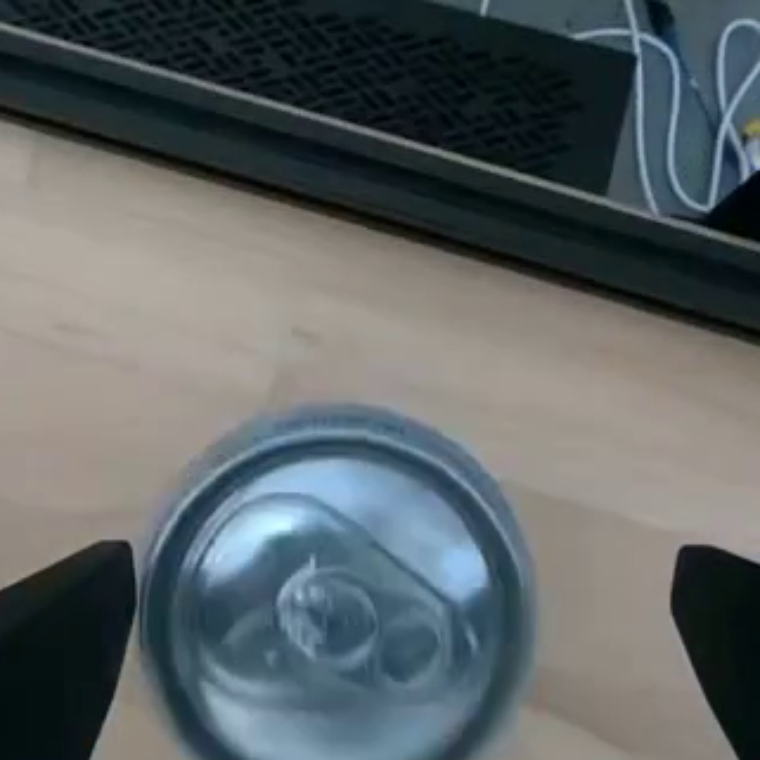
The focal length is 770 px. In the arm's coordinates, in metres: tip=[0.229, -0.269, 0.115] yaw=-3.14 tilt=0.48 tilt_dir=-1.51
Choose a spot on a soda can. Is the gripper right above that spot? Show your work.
Soda can: at (337, 593)
Where the gripper would land: (405, 561)
Error right in the image ≈ -0.010 m
Error up in the image ≈ -0.005 m
Image right, in the arm's axes = (cos(yaw), sin(yaw)) = (cos(-3.14), sin(-3.14)) = (-1.000, -0.002)
Image up, in the arm's axes = (-sin(yaw), cos(yaw)) = (0.002, -1.000)
Move = error right · image right + error up · image up = -0.010 · (-1.000, -0.002) + (-0.005) · (0.002, -1.000) = (0.010, 0.005) m
New position = tip + move = (0.229, -0.269) + (0.010, 0.005) = (0.239, -0.264) m
Distance to move = √(0.010² + 0.005²) = 0.011 m
Lined up (within 0.02 m)? 0.011 < 0.02, so yes
